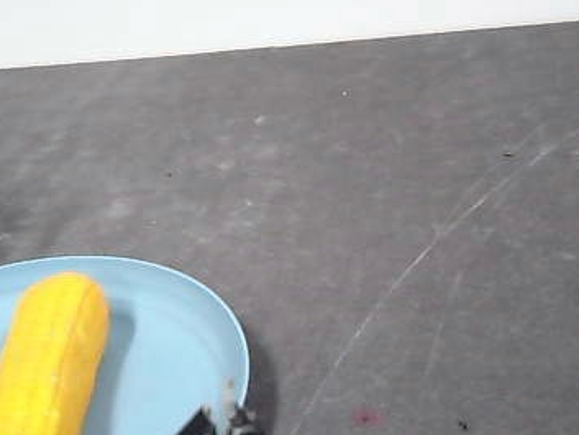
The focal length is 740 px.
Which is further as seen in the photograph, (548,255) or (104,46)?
(104,46)

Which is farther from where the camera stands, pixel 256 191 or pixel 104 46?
pixel 104 46

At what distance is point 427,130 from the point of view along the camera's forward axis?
1.784 feet

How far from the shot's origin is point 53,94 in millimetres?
693

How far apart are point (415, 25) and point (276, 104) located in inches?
7.90

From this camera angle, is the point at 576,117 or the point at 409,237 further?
the point at 576,117

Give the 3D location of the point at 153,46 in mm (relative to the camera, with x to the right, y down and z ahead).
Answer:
(-140, -174, 767)

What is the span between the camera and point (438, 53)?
27.20 inches

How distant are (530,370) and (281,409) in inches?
4.12

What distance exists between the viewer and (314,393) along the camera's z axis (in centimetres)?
31.1

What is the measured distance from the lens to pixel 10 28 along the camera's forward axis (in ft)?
2.516

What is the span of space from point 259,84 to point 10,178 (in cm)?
23.7

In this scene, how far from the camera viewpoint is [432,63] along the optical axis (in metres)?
0.665

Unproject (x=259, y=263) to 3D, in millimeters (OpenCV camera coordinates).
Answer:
(-16, 25, 406)

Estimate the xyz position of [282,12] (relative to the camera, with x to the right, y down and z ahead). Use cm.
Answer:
(-0.8, -19.8, 74.2)

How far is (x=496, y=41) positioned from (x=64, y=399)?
553 millimetres

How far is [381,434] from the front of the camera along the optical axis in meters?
0.289

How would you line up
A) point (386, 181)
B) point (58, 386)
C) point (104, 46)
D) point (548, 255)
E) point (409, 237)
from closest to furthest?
1. point (58, 386)
2. point (548, 255)
3. point (409, 237)
4. point (386, 181)
5. point (104, 46)

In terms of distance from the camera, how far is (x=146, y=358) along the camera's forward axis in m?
0.332

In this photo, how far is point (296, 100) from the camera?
619mm

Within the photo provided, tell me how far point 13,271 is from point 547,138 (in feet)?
1.145

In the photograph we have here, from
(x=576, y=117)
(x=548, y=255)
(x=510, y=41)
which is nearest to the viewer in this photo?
(x=548, y=255)

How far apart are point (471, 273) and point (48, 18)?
21.90 inches
